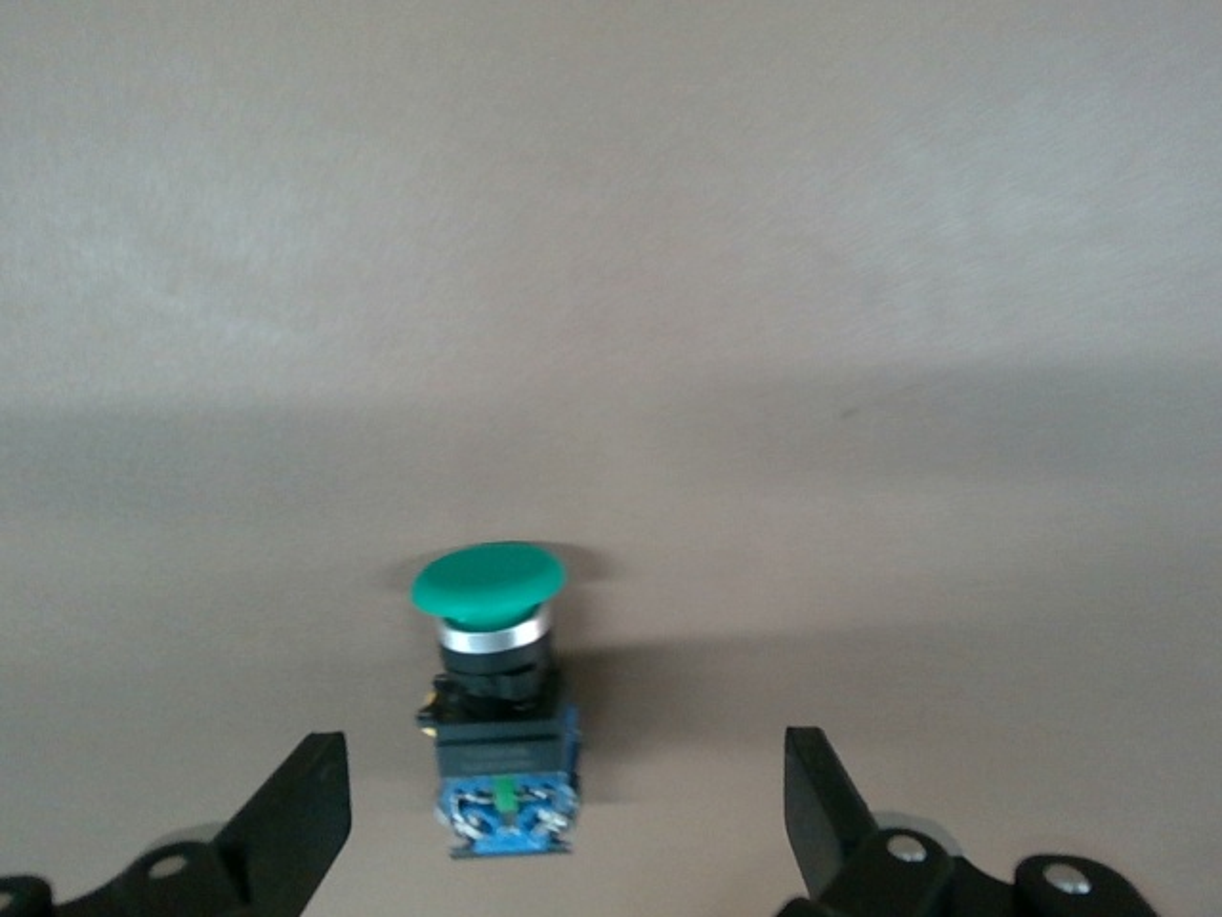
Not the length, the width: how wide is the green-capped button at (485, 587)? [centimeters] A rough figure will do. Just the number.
4
